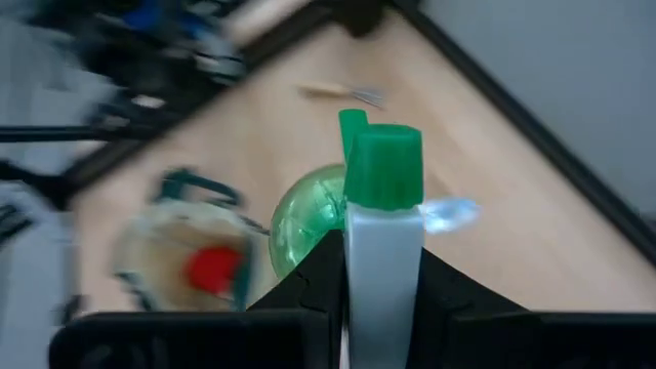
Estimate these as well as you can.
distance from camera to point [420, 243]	7 centimeters
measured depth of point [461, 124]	45 centimeters
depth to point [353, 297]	8 centimeters
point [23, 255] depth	69 centimeters
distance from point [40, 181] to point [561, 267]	82 centimeters
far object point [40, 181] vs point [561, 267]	point [40, 181]
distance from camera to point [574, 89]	43 centimeters
